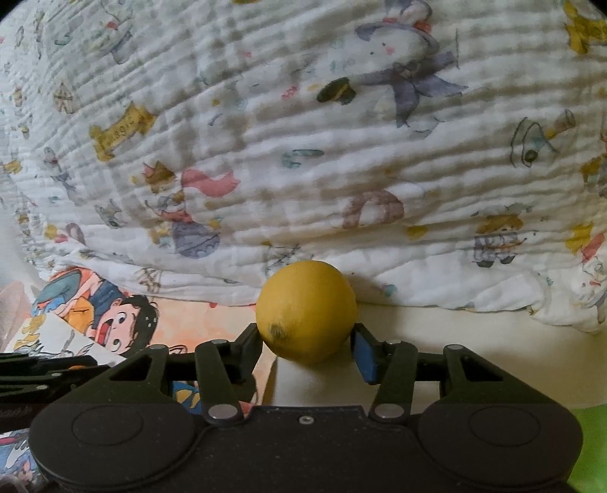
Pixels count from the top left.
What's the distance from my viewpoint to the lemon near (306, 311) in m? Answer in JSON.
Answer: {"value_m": 0.120}
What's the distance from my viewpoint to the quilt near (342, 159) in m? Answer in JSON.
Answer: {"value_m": 0.141}
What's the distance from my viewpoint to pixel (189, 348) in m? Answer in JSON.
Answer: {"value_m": 0.188}
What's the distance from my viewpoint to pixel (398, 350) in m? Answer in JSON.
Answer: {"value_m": 0.091}
